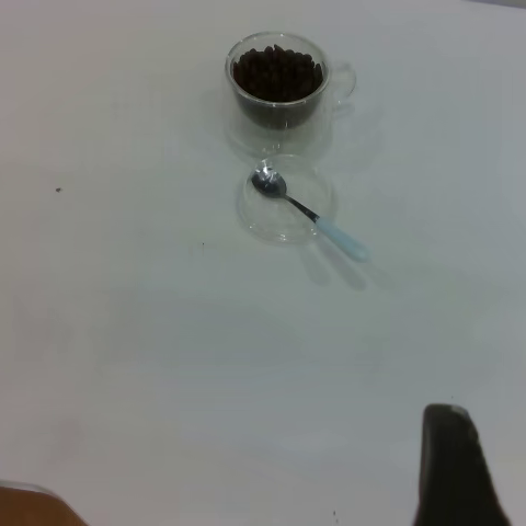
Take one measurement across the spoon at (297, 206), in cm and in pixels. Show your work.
Physical size: about 12.6 cm
Edge pixels: (254, 170), (361, 261)
Apparent size = sqrt((361 - 254)^2 + (261 - 170)^2) = 140 px
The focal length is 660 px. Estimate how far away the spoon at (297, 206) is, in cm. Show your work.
Distance from the camera = focal length * physical size / apparent size = 660 * 12.6 / 140 = 59.4 cm
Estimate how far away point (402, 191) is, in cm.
58.6
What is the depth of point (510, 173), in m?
0.603
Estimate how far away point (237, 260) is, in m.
0.539
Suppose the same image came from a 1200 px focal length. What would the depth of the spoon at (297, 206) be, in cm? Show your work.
Distance from the camera = focal length * physical size / apparent size = 1200 * 12.6 / 140 = 108.0 cm
